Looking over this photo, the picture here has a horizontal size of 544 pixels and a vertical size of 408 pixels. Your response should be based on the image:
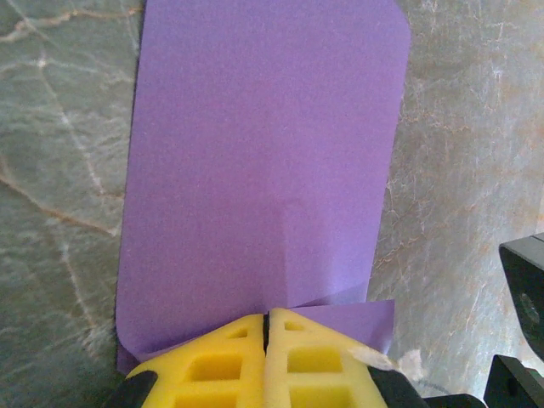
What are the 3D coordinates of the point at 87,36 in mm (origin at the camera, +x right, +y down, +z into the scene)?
(-31, -29, 56)

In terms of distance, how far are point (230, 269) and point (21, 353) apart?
0.044 m

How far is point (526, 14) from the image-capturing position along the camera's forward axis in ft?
0.926

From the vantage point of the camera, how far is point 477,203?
24.5 centimetres

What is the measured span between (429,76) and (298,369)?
0.147 metres

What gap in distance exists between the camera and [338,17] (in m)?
0.102

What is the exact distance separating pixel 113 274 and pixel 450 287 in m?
0.224

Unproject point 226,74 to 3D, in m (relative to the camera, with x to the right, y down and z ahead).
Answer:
(-0.009, -0.030, 0.076)

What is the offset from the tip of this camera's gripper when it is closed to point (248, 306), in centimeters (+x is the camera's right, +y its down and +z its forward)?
(-0.6, -0.7, -0.3)

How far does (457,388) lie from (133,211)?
0.312 m

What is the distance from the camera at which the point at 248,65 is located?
8.0 centimetres

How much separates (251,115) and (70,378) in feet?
0.219

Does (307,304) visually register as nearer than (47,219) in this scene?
No

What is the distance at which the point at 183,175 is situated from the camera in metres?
0.072

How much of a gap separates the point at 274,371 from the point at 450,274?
0.646 feet

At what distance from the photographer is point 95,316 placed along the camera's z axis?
0.206 ft

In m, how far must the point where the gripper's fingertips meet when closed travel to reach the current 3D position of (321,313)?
0.023

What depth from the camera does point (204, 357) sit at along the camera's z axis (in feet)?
0.230

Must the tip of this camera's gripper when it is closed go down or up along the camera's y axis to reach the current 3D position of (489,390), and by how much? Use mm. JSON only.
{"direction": "down", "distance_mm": 46}

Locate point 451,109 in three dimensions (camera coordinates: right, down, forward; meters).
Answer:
(0.102, -0.053, 0.184)

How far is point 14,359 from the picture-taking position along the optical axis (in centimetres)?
5.5

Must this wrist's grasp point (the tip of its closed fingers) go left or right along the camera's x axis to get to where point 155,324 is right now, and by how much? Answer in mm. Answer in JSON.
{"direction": "left", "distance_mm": 26}

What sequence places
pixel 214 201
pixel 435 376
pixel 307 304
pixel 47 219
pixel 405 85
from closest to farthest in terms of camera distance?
pixel 47 219
pixel 214 201
pixel 307 304
pixel 405 85
pixel 435 376

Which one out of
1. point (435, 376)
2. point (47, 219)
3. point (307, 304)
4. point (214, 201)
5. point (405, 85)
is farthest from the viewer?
point (435, 376)

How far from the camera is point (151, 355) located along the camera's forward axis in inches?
2.74

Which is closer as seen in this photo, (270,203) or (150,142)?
(150,142)

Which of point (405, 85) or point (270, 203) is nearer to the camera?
point (270, 203)
